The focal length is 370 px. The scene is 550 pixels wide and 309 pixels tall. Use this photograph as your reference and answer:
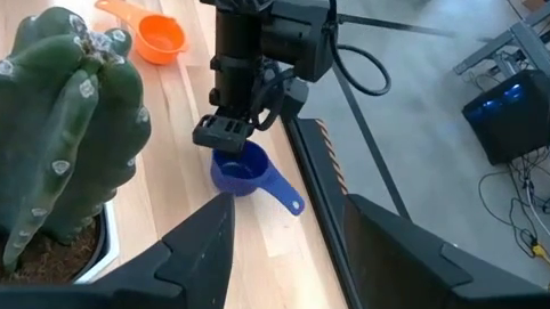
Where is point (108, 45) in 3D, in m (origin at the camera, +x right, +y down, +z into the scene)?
(-0.049, -0.033, 0.106)

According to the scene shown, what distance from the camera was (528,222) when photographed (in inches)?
103.72

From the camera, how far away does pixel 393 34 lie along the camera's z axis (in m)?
2.85

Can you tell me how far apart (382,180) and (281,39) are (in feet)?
5.90

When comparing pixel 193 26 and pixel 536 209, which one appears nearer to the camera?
pixel 193 26

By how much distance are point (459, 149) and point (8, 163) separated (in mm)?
2818

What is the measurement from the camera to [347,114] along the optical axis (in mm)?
2141

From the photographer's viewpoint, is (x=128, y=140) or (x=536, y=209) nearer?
(x=128, y=140)

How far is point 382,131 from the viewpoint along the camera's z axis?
2.24 m

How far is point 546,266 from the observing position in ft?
8.19

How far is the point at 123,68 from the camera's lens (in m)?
0.11

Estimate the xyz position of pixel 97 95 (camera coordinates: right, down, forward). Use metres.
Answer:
(-0.052, -0.017, 0.104)

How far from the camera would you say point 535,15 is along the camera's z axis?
2663 millimetres

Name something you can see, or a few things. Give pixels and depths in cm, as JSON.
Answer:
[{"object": "cactus", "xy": [39, 136], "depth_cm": 11.1}, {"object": "dark blue measuring cup", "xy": [239, 173], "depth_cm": 50.6}]

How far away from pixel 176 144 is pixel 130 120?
1.284 ft

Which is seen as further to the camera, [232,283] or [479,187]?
[479,187]

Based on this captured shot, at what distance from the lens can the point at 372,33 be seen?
8.862 feet

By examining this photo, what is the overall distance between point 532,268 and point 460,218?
0.63m
